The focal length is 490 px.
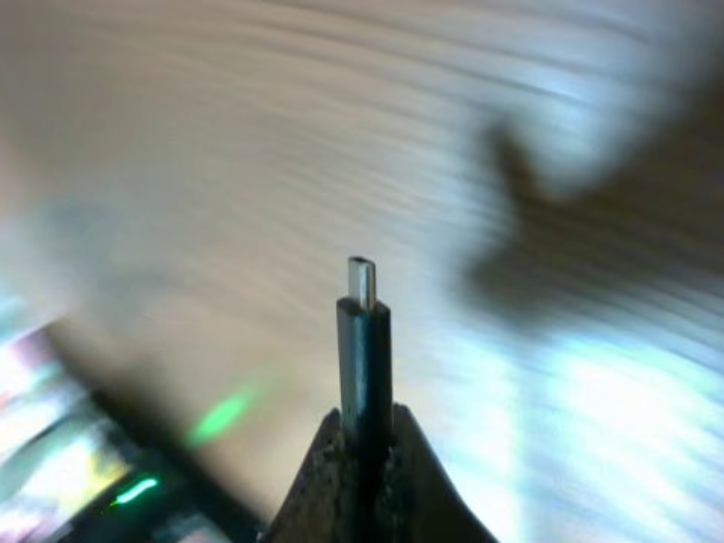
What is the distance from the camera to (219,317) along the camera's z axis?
0.194 m

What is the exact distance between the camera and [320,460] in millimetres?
73

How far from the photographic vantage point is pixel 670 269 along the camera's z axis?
0.073m

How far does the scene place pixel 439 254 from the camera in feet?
0.331

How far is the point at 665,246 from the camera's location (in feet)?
0.234

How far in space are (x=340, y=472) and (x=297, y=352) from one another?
99 mm

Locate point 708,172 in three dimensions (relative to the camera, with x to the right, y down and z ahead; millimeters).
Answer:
(45, -13, 63)

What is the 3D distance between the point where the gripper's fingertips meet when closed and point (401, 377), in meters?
0.041

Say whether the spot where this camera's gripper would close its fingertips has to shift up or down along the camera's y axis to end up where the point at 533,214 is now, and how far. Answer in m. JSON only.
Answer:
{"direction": "up", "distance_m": 0.044}

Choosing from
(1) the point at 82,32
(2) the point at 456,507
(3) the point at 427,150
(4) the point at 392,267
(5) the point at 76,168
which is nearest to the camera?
(2) the point at 456,507

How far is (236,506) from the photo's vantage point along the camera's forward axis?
344mm

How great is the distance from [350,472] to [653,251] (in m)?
0.055

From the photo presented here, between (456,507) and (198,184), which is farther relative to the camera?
(198,184)

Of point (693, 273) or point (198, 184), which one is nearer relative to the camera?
point (693, 273)

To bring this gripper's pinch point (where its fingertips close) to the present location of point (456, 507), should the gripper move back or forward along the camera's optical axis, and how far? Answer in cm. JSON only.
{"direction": "back", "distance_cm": 3.4}

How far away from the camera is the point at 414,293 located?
11.2 cm

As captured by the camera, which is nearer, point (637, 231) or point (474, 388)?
point (637, 231)

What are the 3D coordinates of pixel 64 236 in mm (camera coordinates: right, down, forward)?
(-177, -21, 286)

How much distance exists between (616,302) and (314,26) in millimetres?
73

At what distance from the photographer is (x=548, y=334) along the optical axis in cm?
9.3

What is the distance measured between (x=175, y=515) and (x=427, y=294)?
0.317 m

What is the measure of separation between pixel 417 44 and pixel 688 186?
1.79 inches

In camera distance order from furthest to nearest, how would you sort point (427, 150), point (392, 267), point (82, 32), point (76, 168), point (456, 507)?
point (76, 168) > point (82, 32) > point (392, 267) > point (427, 150) > point (456, 507)

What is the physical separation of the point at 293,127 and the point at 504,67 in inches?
2.02

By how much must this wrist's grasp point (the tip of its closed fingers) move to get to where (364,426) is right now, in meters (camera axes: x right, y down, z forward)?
(0.002, -0.010, -0.017)

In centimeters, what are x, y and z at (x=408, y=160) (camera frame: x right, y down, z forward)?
(0.9, -2.1, 9.4)

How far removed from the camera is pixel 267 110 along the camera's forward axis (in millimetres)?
112
